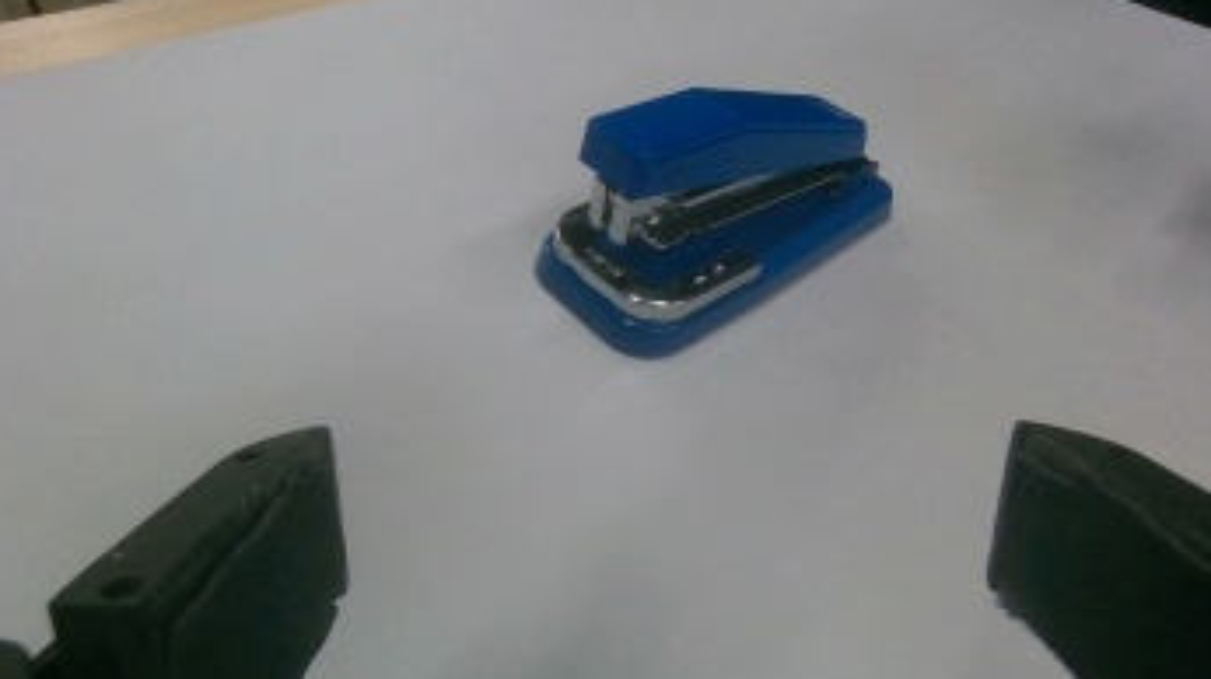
(1) Tell me the width of the blue stapler in the real world. Use cm. Roughly is fine. Tell me briefly.
Solution: The true width of the blue stapler is 7 centimetres.
